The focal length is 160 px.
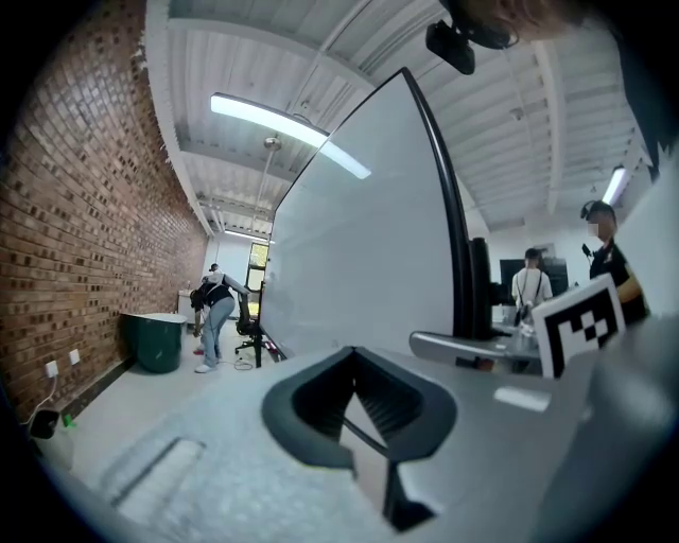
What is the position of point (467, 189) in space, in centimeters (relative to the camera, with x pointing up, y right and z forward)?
(104.4, 159.6, 164.2)

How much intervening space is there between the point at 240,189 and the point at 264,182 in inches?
19.73

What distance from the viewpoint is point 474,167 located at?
4.482ft

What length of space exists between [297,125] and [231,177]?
160.1cm

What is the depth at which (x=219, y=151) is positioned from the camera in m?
1.299

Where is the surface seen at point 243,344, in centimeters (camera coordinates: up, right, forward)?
(-107.0, -144.0, 195.9)

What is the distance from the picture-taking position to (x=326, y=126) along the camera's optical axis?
1.210 metres

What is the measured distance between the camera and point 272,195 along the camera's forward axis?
2.319m

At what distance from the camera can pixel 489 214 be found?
2214mm

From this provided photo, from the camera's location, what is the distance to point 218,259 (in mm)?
2987

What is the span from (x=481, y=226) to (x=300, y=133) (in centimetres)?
326.9

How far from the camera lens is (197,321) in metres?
2.039

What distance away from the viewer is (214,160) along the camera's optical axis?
1321 millimetres

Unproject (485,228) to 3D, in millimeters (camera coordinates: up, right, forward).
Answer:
(797, 2726, 2448)

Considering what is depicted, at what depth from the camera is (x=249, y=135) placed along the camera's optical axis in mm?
1224

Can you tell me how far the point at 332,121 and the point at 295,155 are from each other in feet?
2.023
